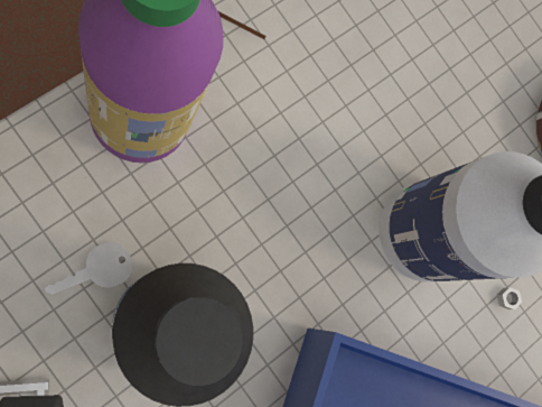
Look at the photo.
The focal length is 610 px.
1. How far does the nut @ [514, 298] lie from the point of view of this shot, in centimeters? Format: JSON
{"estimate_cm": 41.1}
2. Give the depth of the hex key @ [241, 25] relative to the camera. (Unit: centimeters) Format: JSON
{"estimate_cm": 39.1}
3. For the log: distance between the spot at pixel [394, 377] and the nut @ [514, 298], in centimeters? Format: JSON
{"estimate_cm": 10.0}
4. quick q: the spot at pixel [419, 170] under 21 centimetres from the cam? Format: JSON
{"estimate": false}
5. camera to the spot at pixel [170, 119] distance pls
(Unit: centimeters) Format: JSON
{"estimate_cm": 28.3}
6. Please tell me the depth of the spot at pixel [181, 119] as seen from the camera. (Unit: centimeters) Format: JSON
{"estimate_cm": 29.4}
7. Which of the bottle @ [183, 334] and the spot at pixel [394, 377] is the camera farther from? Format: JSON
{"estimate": "spot at pixel [394, 377]"}
